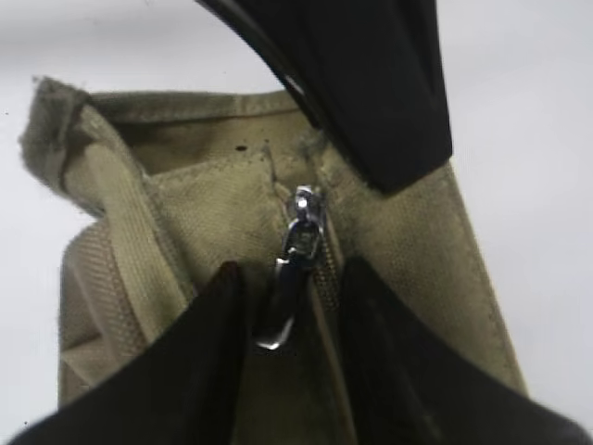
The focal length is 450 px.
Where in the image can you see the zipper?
(320, 256)

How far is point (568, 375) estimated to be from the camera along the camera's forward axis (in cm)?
32.1

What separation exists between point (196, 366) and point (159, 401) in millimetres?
11

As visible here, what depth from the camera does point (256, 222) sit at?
0.410 feet

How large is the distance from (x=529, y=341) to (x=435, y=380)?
11.57 inches

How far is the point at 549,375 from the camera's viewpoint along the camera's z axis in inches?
12.59

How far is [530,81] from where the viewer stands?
37.3 cm

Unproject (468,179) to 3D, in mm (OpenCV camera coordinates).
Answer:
(126, -19, 338)

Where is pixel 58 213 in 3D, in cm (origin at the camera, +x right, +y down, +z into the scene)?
(-15.7, 0.5, 30.1)

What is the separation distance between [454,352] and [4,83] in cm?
34.9

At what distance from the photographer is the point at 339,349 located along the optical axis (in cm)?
12.1

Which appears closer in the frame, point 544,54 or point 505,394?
point 505,394

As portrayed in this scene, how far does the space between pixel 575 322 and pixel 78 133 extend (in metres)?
0.344

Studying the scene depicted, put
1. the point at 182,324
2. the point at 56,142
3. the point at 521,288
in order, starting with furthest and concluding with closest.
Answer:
the point at 521,288
the point at 56,142
the point at 182,324

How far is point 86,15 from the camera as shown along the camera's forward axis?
343 millimetres

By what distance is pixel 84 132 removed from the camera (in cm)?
11.7

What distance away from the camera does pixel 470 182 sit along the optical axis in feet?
1.109

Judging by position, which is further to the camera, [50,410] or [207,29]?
[207,29]
